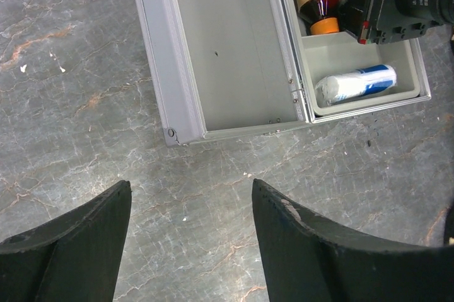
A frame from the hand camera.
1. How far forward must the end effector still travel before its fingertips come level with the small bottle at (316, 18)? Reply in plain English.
The forward offset of the small bottle at (316, 18) from the gripper's fingertips along the gripper's axis is 22.7 cm.
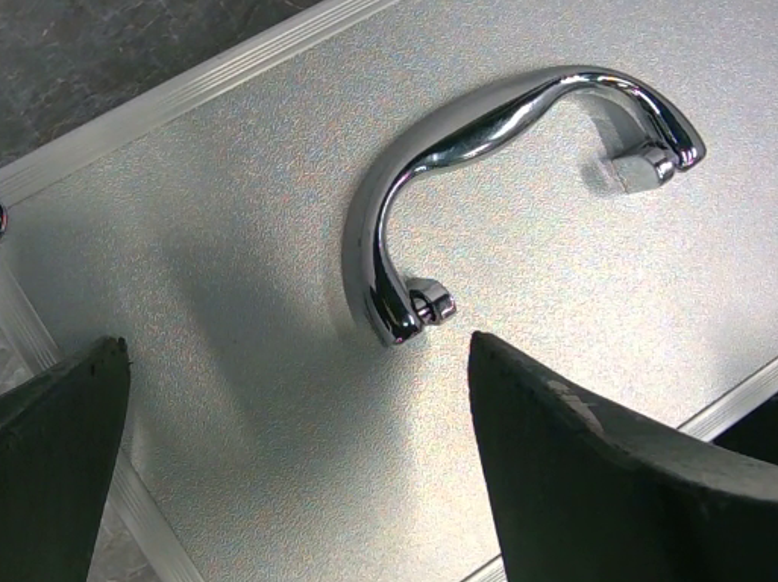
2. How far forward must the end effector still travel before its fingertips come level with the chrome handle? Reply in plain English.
The forward offset of the chrome handle from the gripper's fingertips along the gripper's axis is 1.2 cm.
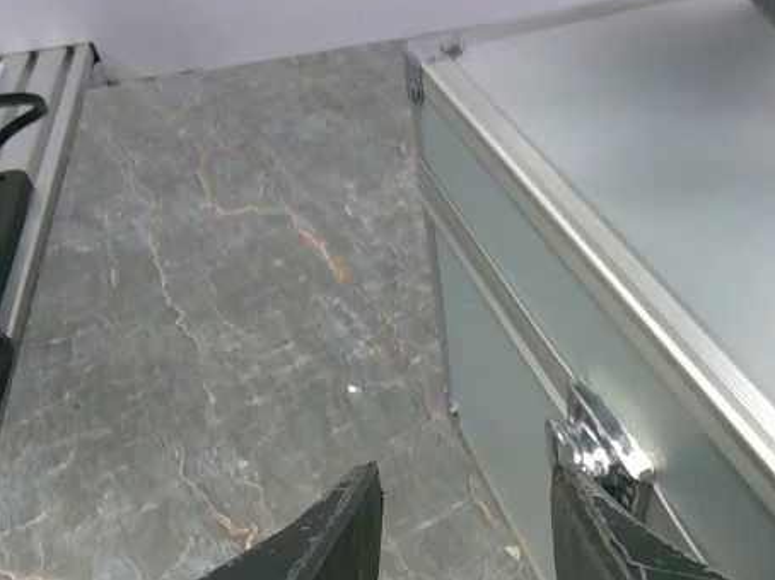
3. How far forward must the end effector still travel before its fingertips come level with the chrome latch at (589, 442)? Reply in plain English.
The forward offset of the chrome latch at (589, 442) from the gripper's fingertips along the gripper's axis is 0.9 cm.
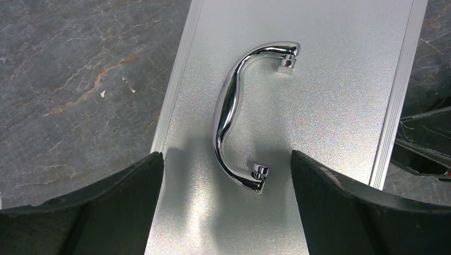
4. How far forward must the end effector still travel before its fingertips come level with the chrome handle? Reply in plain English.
The forward offset of the chrome handle from the gripper's fingertips along the gripper's axis is 5.2 cm.
